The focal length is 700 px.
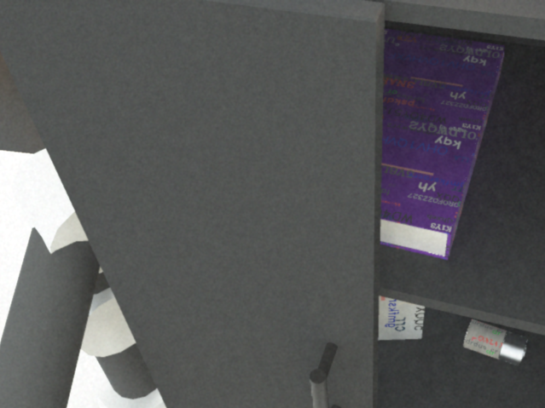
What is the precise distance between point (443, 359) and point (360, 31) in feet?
1.352

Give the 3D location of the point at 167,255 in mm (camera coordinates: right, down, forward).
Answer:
(-70, 34, 467)

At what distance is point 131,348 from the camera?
753mm

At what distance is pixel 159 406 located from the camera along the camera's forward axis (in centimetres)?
81.2

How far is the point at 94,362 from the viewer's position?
2.957ft

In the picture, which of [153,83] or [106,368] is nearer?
[153,83]

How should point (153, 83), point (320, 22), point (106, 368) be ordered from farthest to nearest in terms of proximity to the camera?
point (106, 368) > point (153, 83) > point (320, 22)

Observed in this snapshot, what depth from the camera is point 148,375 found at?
0.801 m

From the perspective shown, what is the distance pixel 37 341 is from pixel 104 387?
290mm

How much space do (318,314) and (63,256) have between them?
249 millimetres

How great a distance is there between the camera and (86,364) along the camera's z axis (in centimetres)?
90.0

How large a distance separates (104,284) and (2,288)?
399mm

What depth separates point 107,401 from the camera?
82.2 cm

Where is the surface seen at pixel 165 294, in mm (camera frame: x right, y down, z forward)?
(-78, 66, 508)

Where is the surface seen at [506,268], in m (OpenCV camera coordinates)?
(0.147, 0.041, 0.433)

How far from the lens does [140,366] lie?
781 millimetres

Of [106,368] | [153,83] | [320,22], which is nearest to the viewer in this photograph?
[320,22]

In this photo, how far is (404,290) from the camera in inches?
16.91

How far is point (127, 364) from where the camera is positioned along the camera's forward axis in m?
0.765

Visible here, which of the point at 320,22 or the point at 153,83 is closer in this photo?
the point at 320,22

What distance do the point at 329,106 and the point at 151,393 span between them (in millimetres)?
595

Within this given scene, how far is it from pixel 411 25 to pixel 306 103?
0.331m
